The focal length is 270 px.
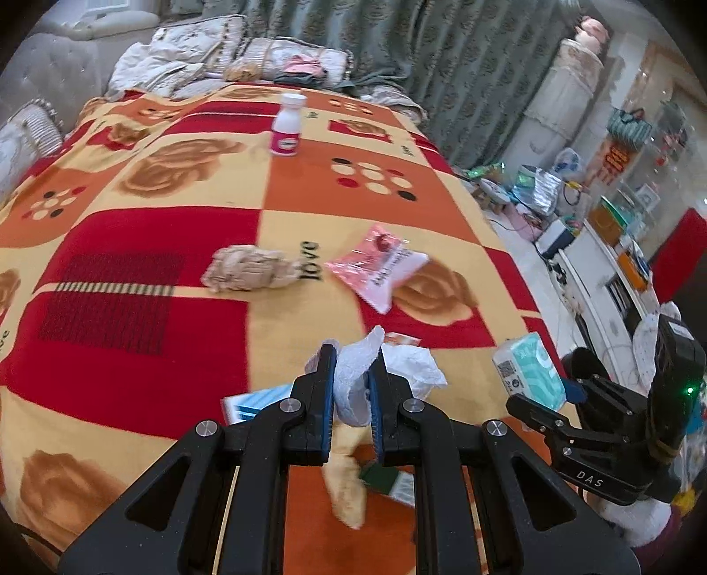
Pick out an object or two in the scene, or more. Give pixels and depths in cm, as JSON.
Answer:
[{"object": "pink label", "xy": [285, 143], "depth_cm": 38.7}, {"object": "cluttered floor", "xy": [553, 208], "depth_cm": 159.3}, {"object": "crumpled white tissue", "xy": [356, 381], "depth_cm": 10.6}, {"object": "pink wrapper", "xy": [380, 272], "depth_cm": 25.2}, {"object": "crumpled brown paper", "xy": [248, 274], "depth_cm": 21.2}]

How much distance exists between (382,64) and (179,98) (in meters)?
1.241

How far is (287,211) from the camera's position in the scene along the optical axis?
31.5cm

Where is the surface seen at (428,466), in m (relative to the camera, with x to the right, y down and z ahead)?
(0.018, 0.042, 0.052)

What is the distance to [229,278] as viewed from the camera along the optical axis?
20.9 centimetres

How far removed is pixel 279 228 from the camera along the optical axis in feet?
0.963

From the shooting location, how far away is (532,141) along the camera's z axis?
162.2 centimetres

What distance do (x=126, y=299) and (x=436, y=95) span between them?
2204 mm

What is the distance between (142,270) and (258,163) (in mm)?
239

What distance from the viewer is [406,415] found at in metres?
0.073

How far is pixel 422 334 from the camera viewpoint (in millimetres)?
259

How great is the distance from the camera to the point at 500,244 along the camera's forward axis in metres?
0.432

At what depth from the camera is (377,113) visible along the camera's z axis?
2.514 feet

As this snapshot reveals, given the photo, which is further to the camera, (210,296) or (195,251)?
(195,251)

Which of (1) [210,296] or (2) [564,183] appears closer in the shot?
(1) [210,296]

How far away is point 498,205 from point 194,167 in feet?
6.381

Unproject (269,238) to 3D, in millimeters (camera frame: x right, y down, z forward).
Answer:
(-86, -54, 280)

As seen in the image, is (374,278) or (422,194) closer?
(374,278)
